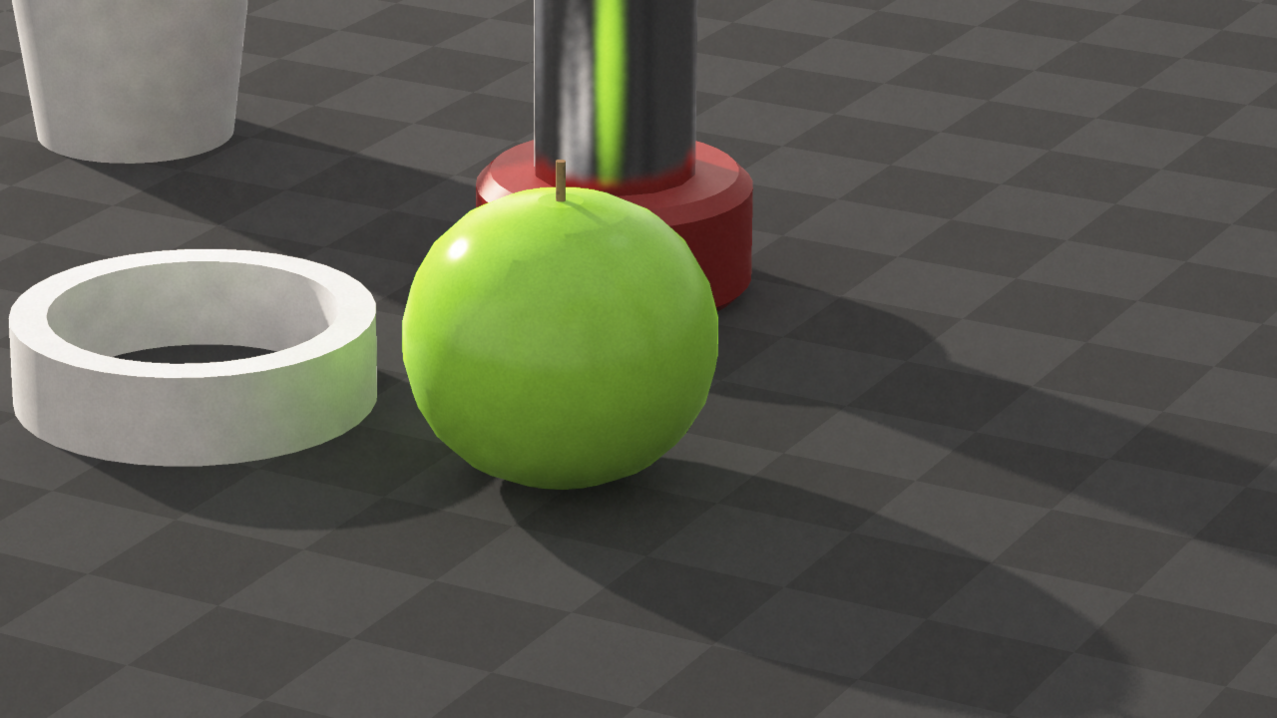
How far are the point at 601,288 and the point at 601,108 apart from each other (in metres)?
0.142

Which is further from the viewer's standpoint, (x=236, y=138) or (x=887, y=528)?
(x=236, y=138)

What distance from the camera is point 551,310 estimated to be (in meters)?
1.006

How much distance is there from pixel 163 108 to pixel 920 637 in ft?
1.304

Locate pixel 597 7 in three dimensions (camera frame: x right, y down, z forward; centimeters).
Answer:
(-1.1, -9.5, 113.0)

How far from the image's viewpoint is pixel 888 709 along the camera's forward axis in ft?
3.058

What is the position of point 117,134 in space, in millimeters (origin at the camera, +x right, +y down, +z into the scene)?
(-158, -68, 1276)

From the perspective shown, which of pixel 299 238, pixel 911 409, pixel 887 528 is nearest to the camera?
pixel 887 528

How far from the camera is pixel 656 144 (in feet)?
3.762

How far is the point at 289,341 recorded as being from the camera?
3.709 feet

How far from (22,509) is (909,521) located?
0.715 feet

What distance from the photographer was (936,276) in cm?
119.2

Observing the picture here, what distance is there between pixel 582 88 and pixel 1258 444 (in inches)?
8.19

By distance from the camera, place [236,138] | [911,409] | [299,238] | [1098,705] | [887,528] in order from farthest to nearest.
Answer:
[236,138] > [299,238] > [911,409] > [887,528] > [1098,705]

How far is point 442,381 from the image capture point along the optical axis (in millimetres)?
1019

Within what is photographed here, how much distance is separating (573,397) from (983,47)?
428 millimetres

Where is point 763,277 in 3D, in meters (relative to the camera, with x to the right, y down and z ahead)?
(0.036, -0.023, 1.191)

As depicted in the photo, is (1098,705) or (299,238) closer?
(1098,705)

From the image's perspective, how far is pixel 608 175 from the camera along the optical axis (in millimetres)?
1147

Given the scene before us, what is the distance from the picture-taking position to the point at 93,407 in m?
1.059

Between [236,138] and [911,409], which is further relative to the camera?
[236,138]

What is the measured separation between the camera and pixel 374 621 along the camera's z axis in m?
0.973

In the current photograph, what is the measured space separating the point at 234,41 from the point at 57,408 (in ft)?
0.812
